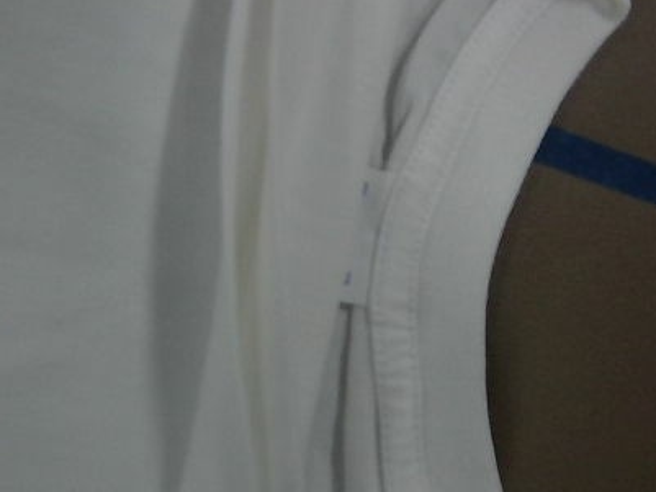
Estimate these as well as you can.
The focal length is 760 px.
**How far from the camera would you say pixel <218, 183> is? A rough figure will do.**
153 mm or so.

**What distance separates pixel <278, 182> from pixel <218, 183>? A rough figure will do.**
Approximately 13 mm.

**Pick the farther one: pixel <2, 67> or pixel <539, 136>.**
Probably pixel <539, 136>.

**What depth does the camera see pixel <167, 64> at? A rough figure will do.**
It's 152 mm away.

